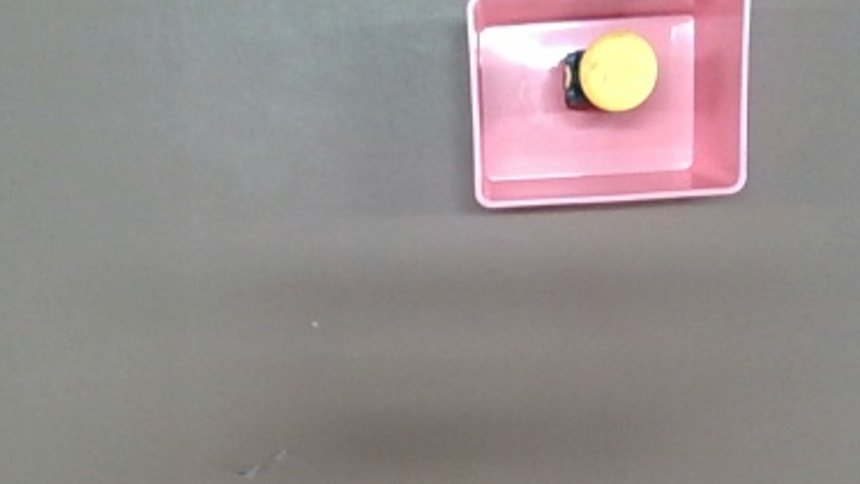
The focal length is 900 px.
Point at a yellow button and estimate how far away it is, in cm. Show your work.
Location: (616, 67)
Endpoints: (619, 31), (619, 111)
Size in pixels = 111 - 31 = 80 px
Actual size ≈ 3.9 cm
Distance from the camera = focal length * actual size / size in pixels = 900 * 3.9 / 80 = 43.9 cm
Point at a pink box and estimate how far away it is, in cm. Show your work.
Location: (545, 153)
Endpoints: (473, 99), (745, 85)
Size in pixels = sqrt((745 - 473)^2 + (99 - 85)^2) = 272 px
Actual size ≈ 15.3 cm
Distance from the camera = focal length * actual size / size in pixels = 900 * 15.3 / 272 = 50.6 cm
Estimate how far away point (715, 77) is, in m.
0.495
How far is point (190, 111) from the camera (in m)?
0.536
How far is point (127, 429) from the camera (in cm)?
58.8
